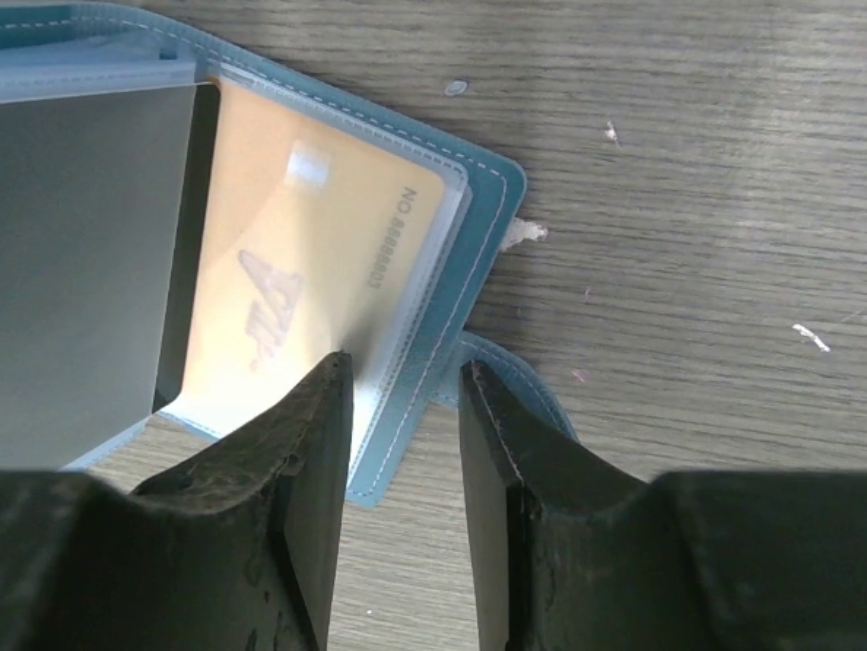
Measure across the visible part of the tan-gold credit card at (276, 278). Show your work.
Physical size ≈ 4.9 cm
Edges: (201, 249), (400, 326)
Size in pixels = √((400 - 201)² + (326 - 249)²) = 213 px
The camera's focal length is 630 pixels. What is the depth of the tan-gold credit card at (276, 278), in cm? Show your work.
Depth = focal length · physical size / size in pixels = 630 · 4.9 / 213 = 14.5 cm
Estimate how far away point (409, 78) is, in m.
0.124
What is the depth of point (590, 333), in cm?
14.2
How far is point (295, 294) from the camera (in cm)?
14.5
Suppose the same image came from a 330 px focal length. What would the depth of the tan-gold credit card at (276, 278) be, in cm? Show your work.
Depth = focal length · physical size / size in pixels = 330 · 4.9 / 213 = 7.6 cm
